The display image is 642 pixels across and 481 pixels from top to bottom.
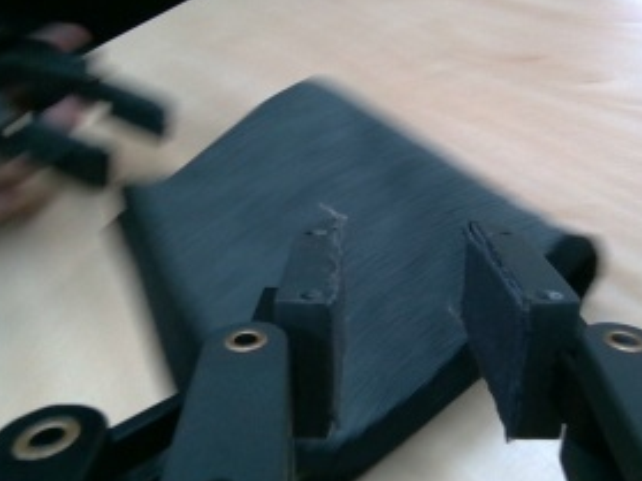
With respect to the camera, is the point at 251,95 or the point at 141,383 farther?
the point at 251,95

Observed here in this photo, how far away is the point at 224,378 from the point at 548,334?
0.153 ft

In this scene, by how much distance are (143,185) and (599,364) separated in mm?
255

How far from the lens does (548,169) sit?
8.99 inches

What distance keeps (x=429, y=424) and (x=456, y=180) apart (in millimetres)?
97

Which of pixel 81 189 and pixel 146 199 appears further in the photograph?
pixel 81 189

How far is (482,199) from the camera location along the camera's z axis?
0.643 ft

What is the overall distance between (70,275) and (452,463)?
0.229 metres

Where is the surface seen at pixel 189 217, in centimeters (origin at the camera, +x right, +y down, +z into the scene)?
(-6.4, -1.2, 25.5)

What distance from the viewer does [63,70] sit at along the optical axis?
271 mm

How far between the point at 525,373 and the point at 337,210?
15.6 centimetres

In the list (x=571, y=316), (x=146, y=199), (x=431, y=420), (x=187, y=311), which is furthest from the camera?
(x=146, y=199)

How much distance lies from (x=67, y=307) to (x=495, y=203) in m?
0.220

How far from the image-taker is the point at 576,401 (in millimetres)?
68

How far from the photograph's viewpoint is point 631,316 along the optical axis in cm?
17.2

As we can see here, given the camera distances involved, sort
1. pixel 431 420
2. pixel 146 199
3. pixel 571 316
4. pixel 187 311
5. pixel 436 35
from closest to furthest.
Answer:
pixel 571 316 < pixel 431 420 < pixel 187 311 < pixel 146 199 < pixel 436 35

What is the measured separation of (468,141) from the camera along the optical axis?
0.258 meters

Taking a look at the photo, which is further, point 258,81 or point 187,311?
point 258,81

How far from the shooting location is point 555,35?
299mm

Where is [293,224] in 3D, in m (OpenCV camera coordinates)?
(-0.012, -0.007, 0.231)

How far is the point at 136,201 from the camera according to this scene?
0.267 metres

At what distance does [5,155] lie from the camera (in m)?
0.226

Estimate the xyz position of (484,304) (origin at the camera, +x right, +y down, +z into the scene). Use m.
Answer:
(0.030, 0.012, 0.089)
